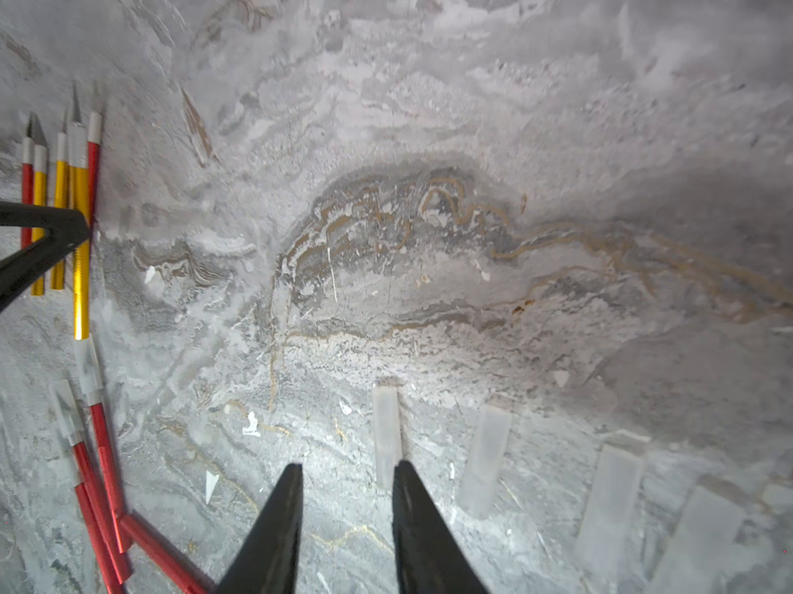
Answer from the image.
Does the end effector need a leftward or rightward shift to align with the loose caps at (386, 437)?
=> right
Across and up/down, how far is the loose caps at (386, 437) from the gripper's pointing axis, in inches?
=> 0.6 in right, then 1.4 in down
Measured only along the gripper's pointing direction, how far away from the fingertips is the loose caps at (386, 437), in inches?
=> approx. 1.8 in
